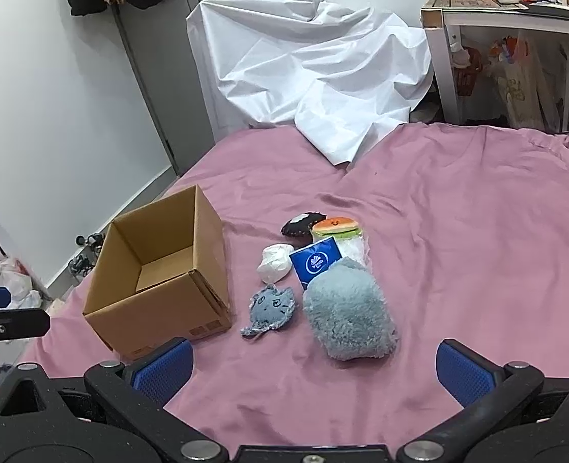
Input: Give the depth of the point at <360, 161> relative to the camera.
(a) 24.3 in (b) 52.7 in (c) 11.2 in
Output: (a) 24.3 in
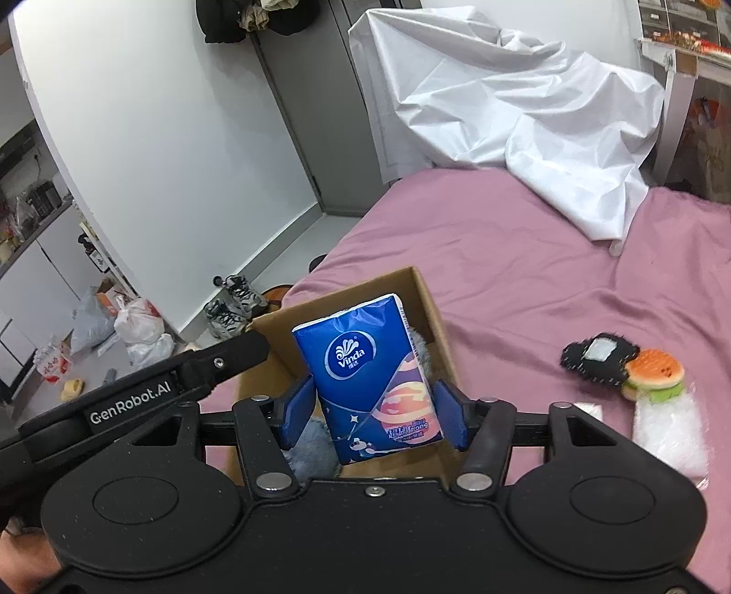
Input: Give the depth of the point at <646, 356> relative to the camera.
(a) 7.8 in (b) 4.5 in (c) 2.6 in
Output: (a) 7.8 in
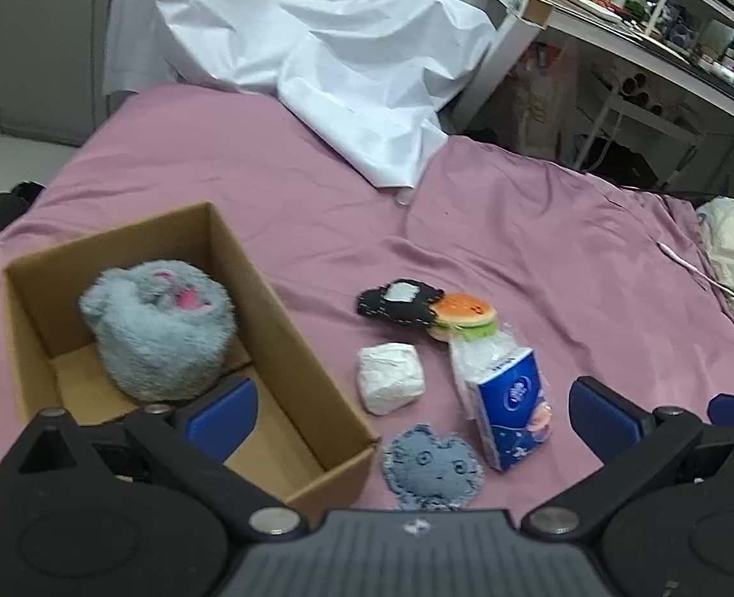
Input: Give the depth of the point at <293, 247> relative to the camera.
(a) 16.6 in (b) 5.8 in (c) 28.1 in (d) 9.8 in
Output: (a) 16.6 in
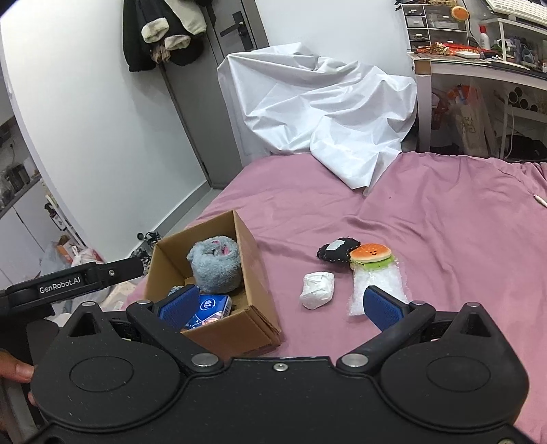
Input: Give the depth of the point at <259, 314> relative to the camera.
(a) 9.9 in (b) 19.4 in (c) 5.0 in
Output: (a) 9.9 in
